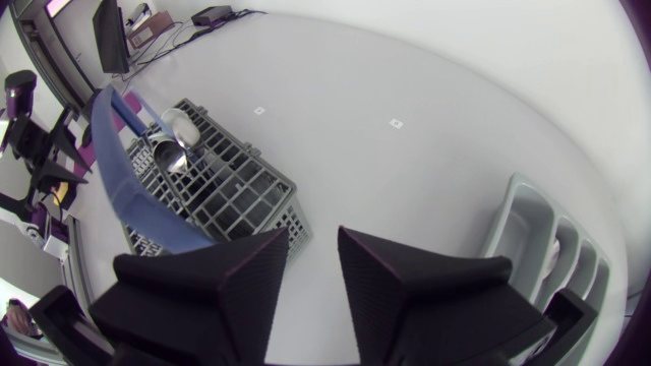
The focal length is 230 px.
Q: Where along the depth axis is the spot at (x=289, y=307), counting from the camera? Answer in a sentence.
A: The range from the camera to the spot at (x=289, y=307) is 22.2 cm.
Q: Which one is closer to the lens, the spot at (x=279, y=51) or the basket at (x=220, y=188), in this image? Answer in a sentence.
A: Weighing the spot at (x=279, y=51) against the basket at (x=220, y=188) for camera distance, the nearer is the basket at (x=220, y=188).
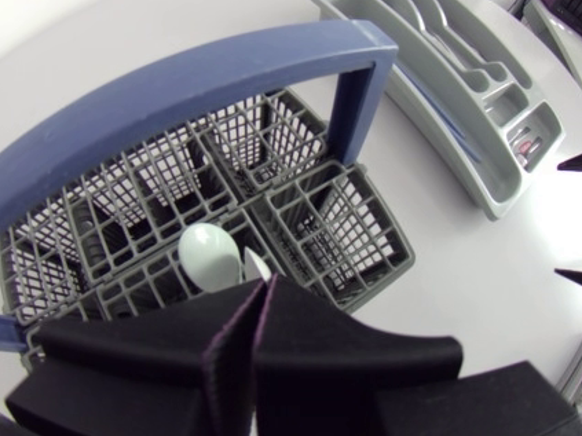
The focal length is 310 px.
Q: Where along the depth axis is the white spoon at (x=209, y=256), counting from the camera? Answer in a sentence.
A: The range from the camera to the white spoon at (x=209, y=256) is 11.1 cm.
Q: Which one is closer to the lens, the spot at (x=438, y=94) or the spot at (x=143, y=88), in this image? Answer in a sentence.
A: Weighing the spot at (x=438, y=94) against the spot at (x=143, y=88) for camera distance, the nearer is the spot at (x=143, y=88).
